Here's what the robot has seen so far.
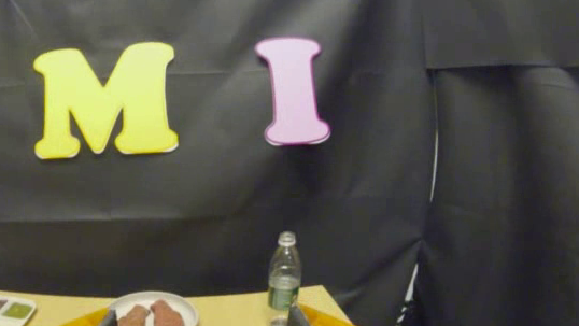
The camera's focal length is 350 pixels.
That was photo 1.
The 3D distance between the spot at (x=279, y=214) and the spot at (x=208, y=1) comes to 65cm.
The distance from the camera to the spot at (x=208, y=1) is 79cm.
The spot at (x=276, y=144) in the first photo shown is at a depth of 85cm.
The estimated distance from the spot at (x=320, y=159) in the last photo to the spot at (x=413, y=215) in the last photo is 38cm.
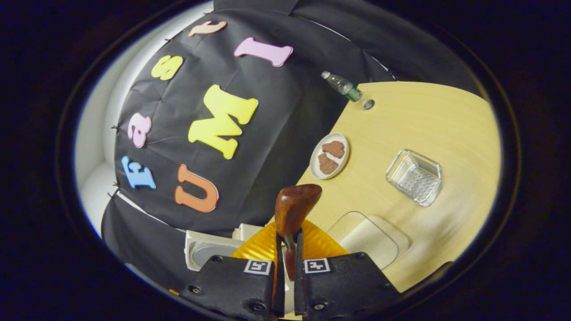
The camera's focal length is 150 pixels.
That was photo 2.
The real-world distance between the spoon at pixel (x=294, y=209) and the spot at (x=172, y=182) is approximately 93cm.
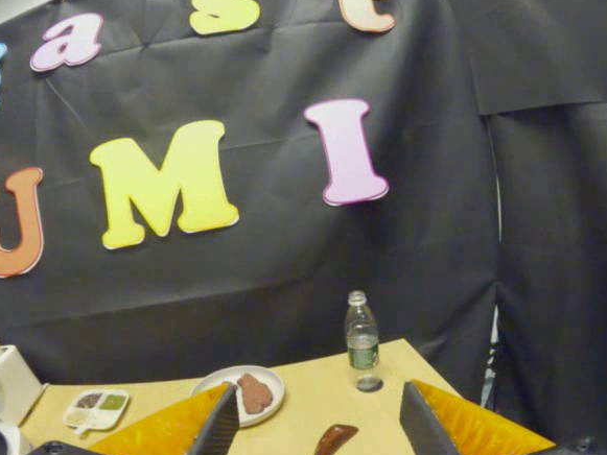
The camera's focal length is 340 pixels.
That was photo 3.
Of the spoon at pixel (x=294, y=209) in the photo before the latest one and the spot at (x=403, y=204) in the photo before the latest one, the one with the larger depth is the spot at (x=403, y=204) in the photo before the latest one.
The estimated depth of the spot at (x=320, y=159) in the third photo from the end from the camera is 89cm.
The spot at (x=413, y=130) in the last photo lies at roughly 86cm from the camera.
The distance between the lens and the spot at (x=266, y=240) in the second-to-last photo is 10cm.
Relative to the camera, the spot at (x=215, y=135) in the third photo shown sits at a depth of 78cm.
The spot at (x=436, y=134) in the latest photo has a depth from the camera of 87cm.
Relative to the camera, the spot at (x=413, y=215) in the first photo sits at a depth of 101cm.
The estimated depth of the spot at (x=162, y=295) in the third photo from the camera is 75cm.
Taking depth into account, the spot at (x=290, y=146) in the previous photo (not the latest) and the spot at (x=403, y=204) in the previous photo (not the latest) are 59cm apart.
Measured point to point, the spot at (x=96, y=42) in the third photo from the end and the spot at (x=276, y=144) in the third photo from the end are 53cm apart.
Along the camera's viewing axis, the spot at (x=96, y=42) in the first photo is 70cm out.
